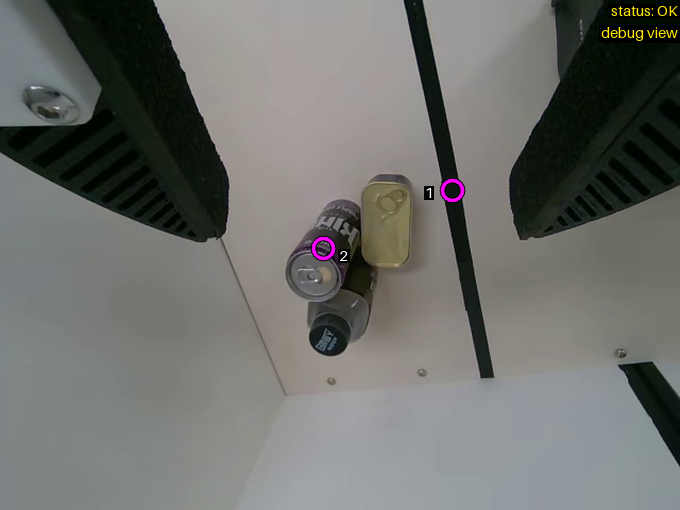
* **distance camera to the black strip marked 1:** 48.8 centimetres
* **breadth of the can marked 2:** 5.1 centimetres
